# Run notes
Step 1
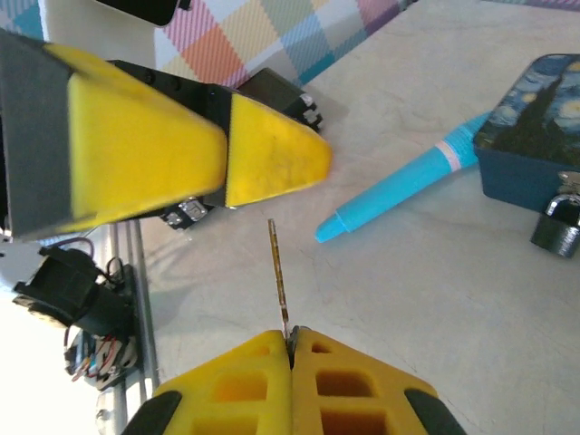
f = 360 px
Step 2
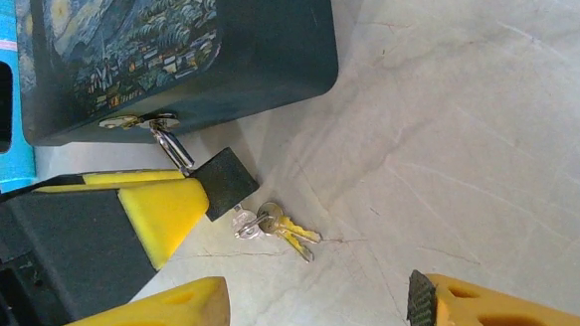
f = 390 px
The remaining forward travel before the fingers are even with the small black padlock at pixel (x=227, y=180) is 11.0 cm.
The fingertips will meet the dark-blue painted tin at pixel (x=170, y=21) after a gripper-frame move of 5.4 cm left, 5.2 cm up and 7.9 cm forward.
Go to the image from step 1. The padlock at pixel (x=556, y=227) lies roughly 29.8 cm from the fingertips.
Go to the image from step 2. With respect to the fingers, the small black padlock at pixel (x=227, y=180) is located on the left.
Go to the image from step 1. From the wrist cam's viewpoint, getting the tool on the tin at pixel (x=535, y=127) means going up.
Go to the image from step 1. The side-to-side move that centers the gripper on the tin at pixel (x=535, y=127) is 20.9 cm right.
